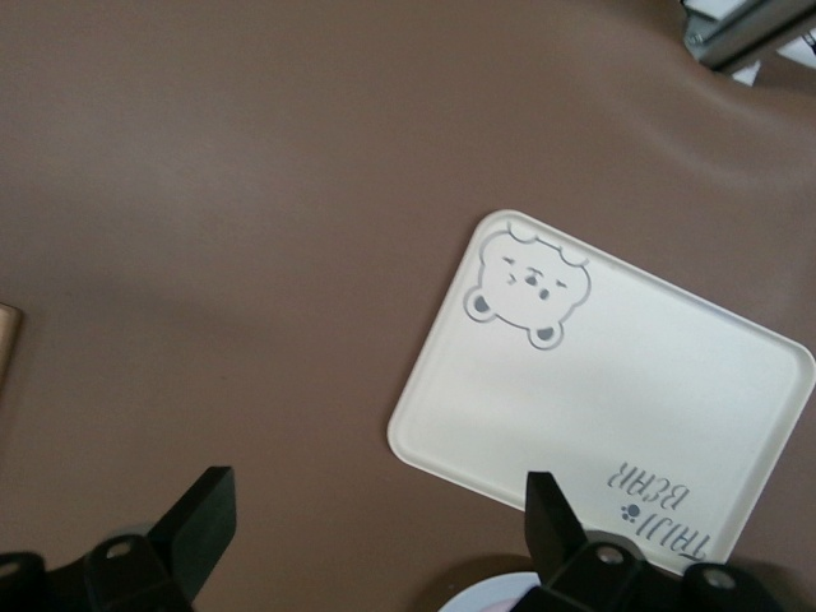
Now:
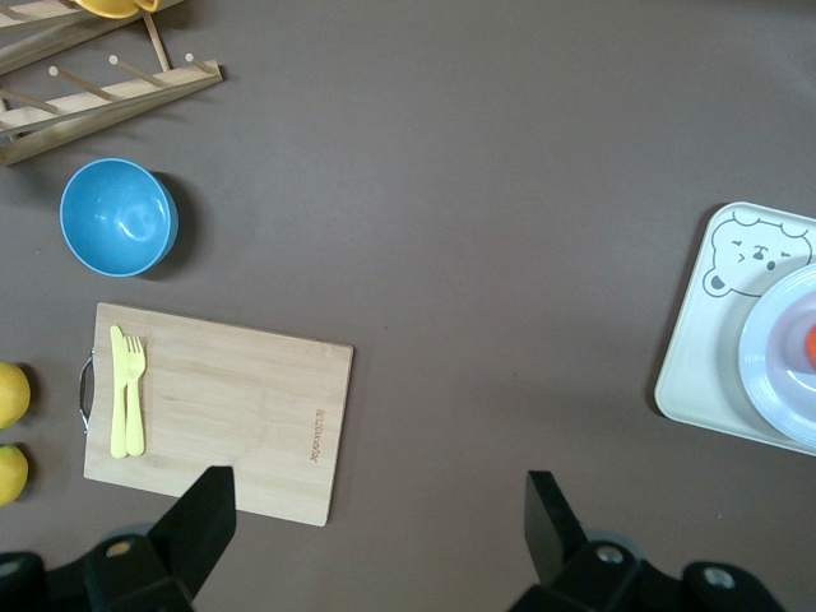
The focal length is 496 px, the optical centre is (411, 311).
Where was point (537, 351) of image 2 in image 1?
[254, 353]
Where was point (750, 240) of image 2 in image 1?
[524, 260]
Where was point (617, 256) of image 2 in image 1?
[368, 252]
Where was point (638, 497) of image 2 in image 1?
[356, 554]
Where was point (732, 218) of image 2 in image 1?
[507, 230]
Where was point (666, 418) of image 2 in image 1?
[401, 461]
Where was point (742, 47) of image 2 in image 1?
[542, 34]
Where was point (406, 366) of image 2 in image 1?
[84, 347]
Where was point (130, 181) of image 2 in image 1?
out of view
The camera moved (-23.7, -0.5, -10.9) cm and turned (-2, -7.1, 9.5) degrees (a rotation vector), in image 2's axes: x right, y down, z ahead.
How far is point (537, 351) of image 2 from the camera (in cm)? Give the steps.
Same point in image 1: (254, 353)
Lens distortion: small
With the camera's turn undone = (254, 353) rotated by (2, 7.1, -9.5) degrees = (327, 354)
Parallax in x = 327 − 537 = -210 px
Pixels from centre = 327 − 411 = -84 px
Depth = (focal length × move right − pixels from centre × move ahead) / parallax = (496 × (-23.7) − (-84) × (-10.9)) / (-210) = (-11755.2 − 915.6) / (-210) = -12670.8 / (-210) = 60.3 cm
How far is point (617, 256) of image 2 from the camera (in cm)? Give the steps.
Same point in image 1: (368, 252)
Lens distortion: small
With the camera's turn undone = (368, 252) rotated by (2, 7.1, -9.5) degrees = (419, 238)
Parallax in x = 419 − 617 = -198 px
Pixels from centre = 419 − 411 = 8 px
Depth = (focal length × move right − pixels from centre × move ahead) / parallax = (496 × (-23.7) − 8 × (-10.9)) / (-198) = (-11755.2 − (-87.2)) / (-198) = -11668 / (-198) = 58.9 cm
